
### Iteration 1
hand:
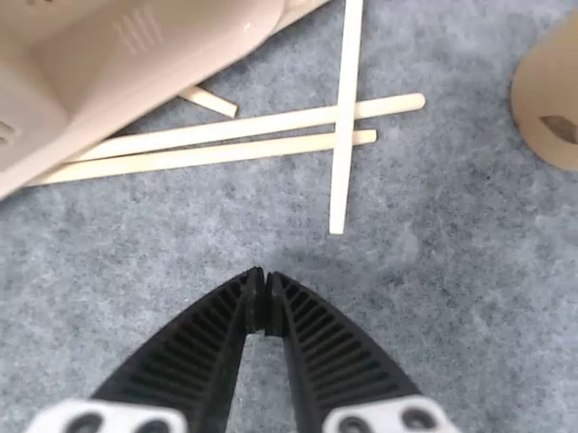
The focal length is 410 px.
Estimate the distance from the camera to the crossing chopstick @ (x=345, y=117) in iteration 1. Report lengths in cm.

approx. 13.6 centimeters


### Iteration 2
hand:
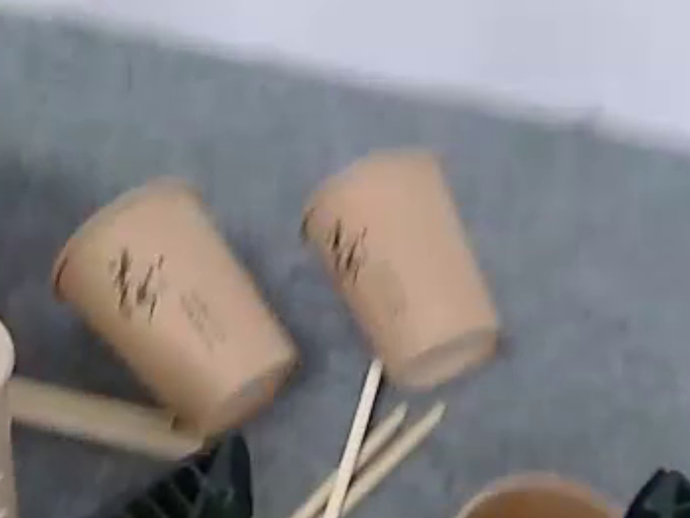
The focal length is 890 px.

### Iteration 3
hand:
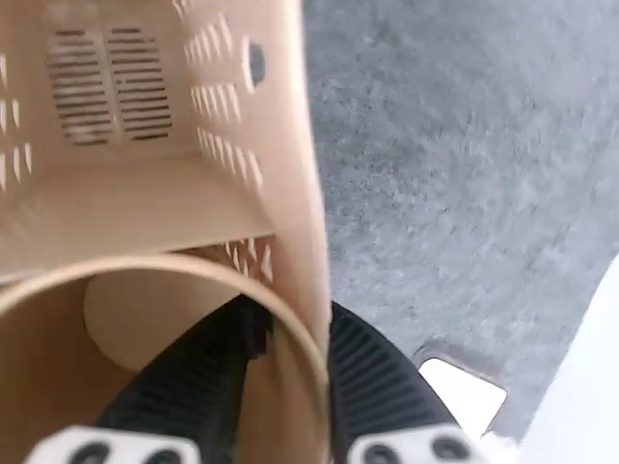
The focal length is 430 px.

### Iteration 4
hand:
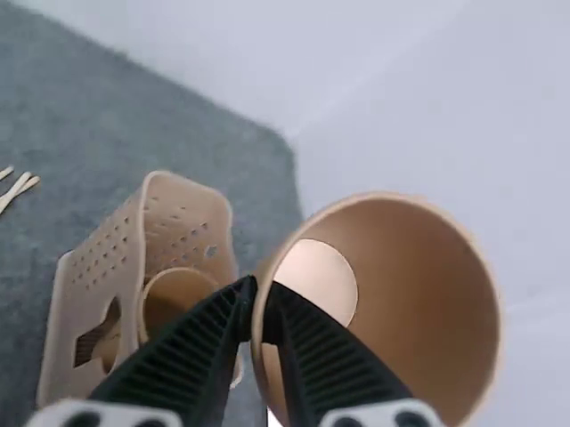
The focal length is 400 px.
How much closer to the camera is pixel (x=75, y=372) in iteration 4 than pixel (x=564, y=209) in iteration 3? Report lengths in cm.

4.3 centimeters

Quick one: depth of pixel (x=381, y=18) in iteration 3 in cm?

approx. 22.7 centimeters

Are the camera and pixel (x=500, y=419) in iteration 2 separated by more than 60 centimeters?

no

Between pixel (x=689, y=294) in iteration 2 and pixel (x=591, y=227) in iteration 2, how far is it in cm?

approx. 6.0 centimeters

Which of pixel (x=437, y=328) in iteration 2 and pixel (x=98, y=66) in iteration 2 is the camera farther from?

pixel (x=98, y=66) in iteration 2

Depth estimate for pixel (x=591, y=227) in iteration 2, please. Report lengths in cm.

approx. 48.3 centimeters

